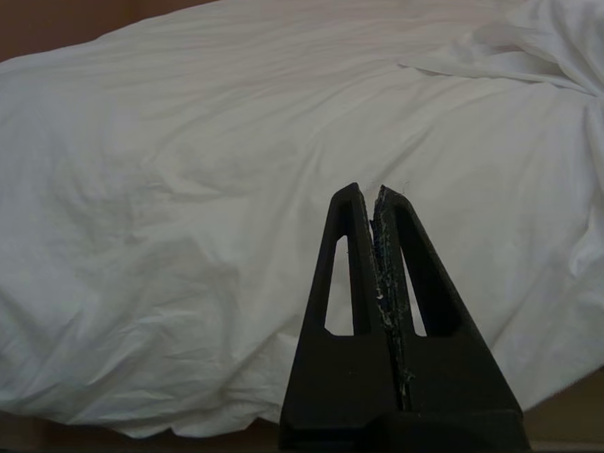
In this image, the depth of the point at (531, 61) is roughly 597 millimeters.
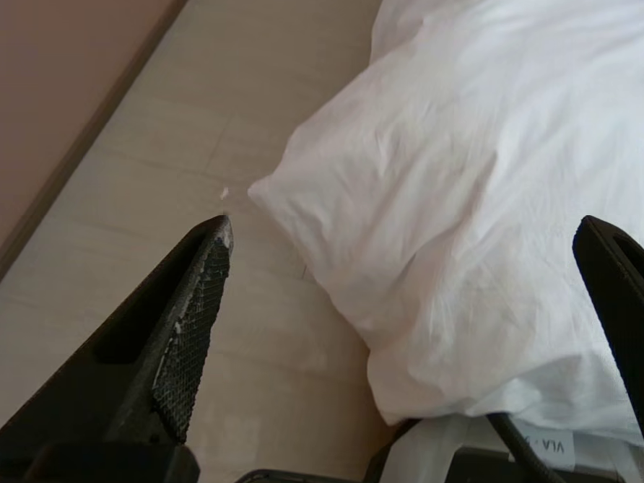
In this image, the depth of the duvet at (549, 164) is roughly 474 millimeters.
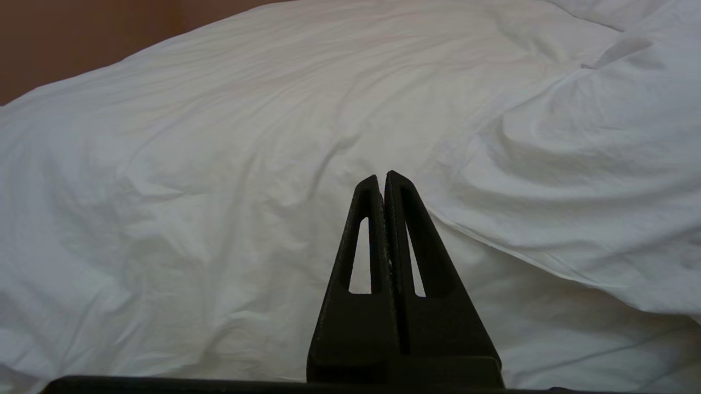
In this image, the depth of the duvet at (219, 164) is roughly 461 millimeters.
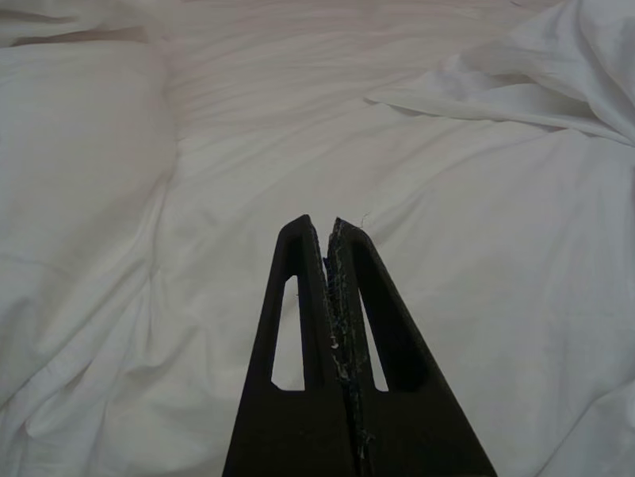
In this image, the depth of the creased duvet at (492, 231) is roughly 405 millimeters.
